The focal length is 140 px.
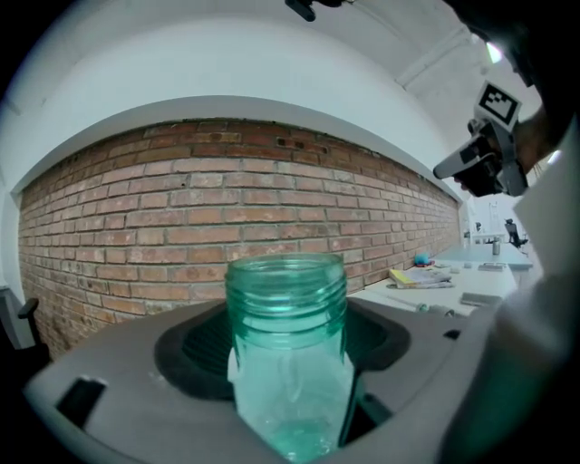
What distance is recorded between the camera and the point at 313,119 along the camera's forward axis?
41.4 cm

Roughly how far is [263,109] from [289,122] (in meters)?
0.115

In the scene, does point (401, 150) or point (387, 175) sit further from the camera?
point (387, 175)

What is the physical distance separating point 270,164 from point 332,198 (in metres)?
0.270

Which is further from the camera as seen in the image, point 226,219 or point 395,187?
point 395,187

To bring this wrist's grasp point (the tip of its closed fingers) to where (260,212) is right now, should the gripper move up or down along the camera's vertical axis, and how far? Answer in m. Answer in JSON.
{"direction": "up", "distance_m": 0.117}

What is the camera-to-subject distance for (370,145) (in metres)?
0.548

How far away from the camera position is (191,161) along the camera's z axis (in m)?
0.376

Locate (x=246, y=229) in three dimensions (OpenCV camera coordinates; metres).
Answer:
(-0.131, -0.008, 0.419)

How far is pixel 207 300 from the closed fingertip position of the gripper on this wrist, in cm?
39.5

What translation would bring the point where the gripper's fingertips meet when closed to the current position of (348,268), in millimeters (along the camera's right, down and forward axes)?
(238, 97, 417)

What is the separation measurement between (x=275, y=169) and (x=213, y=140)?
254 millimetres

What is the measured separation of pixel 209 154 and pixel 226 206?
0.199 metres

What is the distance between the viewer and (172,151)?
1.159 ft

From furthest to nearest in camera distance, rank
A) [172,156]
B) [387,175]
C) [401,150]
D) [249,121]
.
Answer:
[387,175] > [401,150] > [249,121] > [172,156]

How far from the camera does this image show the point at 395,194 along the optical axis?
0.680 m

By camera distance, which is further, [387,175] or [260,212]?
[387,175]

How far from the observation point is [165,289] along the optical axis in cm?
32.4

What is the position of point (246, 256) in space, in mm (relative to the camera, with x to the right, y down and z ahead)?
(-130, 77, 413)

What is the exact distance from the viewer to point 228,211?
1.332 ft

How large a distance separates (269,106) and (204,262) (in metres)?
0.537

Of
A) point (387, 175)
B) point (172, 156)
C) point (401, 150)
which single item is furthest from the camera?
point (387, 175)

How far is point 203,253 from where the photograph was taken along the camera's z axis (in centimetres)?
37.4

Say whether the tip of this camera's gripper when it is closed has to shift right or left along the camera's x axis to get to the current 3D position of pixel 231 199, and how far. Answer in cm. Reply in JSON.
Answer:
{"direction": "left", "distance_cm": 18.9}

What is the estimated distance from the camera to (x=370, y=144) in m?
0.539

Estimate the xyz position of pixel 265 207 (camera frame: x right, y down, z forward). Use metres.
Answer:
(-0.078, -0.083, 0.446)

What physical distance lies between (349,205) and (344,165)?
19.1 centimetres
